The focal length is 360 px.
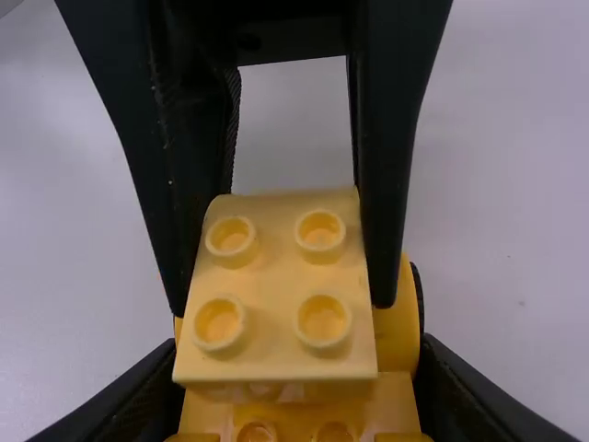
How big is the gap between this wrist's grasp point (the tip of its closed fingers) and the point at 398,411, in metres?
0.031

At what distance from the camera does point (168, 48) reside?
0.206 ft

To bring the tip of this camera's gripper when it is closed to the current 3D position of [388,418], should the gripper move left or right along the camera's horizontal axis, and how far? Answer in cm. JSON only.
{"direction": "right", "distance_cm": 1.7}

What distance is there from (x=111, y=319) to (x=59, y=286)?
2.7cm

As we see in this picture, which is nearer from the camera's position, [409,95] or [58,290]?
[409,95]

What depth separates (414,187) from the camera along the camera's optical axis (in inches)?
5.42

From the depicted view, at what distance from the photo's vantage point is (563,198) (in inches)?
5.02

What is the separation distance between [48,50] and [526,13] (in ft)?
1.012

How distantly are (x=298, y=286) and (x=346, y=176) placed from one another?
0.086m

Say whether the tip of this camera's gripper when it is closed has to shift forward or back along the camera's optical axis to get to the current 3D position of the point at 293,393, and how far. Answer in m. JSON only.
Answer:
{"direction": "back", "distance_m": 0.030}

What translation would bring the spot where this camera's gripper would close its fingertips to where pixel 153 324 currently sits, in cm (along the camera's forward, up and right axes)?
(2.1, 0.3, -4.7)

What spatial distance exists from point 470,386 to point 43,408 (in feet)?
0.377

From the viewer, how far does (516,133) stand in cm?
15.0

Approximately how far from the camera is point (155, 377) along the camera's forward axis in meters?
0.075

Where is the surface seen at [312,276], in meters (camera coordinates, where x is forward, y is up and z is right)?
(0.067, -0.009, 0.003)

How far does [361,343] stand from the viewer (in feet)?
0.196

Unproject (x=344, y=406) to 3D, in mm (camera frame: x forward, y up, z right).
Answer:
(70, -35, 10)

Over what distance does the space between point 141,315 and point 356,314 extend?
8.5cm

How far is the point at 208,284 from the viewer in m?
0.067

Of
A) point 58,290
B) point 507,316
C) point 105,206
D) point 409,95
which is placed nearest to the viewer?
point 409,95

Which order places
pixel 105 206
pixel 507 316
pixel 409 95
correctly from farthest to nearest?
1. pixel 105 206
2. pixel 507 316
3. pixel 409 95

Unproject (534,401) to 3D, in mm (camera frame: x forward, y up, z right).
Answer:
(90, -44, 60)

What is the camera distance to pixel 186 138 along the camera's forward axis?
0.069m

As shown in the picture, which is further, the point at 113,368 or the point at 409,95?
the point at 113,368

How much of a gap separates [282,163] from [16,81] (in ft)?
0.629

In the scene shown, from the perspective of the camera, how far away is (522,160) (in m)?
0.140

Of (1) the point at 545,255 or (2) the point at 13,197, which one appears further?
(2) the point at 13,197
